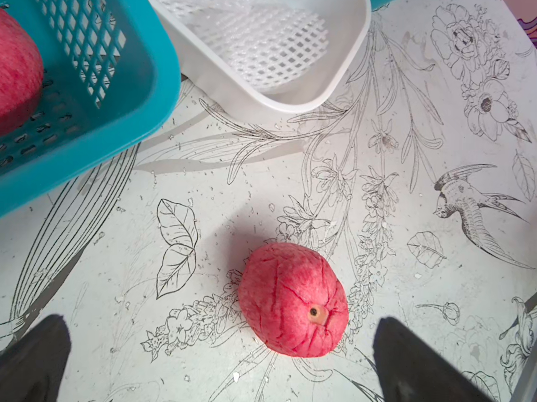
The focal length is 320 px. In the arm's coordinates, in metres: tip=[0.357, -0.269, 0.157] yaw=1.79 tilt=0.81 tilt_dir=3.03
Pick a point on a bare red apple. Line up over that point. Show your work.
Bare red apple: at (295, 301)
Going straight down, the gripper lands at: (159, 290)
Offset right in the image ≈ 0.074 m
Offset up in the image ≈ -0.004 m
Image right, in the arm's axes = (cos(yaw), sin(yaw)) = (cos(1.79), sin(1.79)) = (-0.217, 0.976)
Image up, in the arm's axes = (-sin(yaw), cos(yaw)) = (-0.976, -0.217)
Move = offset right · image right + offset up · image up = 0.074 · (-0.217, 0.976) + (-0.004) · (-0.976, -0.217) = (-0.012, 0.073) m
New position = tip + move = (0.357, -0.269) + (-0.012, 0.073) = (0.345, -0.196) m
Distance to move = √((-0.012)² + 0.073²) = 0.074 m
Lined up already (within 0.02 m)? 0.074 ≥ 0.02, so no
